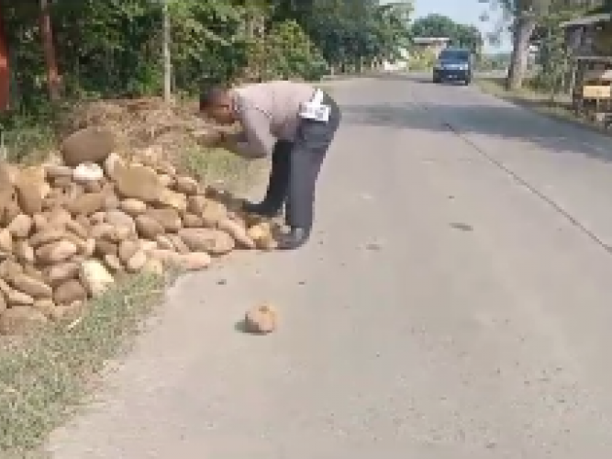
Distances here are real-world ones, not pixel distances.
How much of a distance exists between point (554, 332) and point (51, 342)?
2.94 meters

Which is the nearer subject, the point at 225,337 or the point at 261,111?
the point at 225,337

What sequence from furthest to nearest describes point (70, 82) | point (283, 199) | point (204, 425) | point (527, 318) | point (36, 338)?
point (70, 82) → point (283, 199) → point (527, 318) → point (36, 338) → point (204, 425)

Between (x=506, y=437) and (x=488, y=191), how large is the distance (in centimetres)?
628

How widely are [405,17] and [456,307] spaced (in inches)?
2522

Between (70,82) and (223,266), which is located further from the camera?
(70,82)

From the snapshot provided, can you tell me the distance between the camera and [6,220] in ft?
17.9

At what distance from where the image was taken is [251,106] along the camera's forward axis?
5751 millimetres

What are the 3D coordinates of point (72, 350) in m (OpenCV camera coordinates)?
(-1.18, 0.61, 4.07)

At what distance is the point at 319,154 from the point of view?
20.2ft

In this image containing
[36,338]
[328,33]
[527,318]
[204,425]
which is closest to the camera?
[204,425]

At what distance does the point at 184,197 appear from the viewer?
6248 millimetres

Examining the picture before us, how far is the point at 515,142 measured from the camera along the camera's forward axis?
15.2m

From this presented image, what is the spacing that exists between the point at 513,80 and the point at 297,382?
38306 millimetres

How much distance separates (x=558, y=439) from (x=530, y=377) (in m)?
0.65

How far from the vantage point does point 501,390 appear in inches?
161

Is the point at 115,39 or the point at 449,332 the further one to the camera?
the point at 115,39

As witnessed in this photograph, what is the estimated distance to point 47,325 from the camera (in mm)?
4639

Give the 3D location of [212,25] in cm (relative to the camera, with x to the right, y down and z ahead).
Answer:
(-174, -381, 1500)

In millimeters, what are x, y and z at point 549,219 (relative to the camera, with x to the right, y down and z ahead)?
(2440, -97, 8066)

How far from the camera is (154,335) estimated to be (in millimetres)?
4584

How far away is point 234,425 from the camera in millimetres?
3614

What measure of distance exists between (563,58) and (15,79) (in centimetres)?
2958
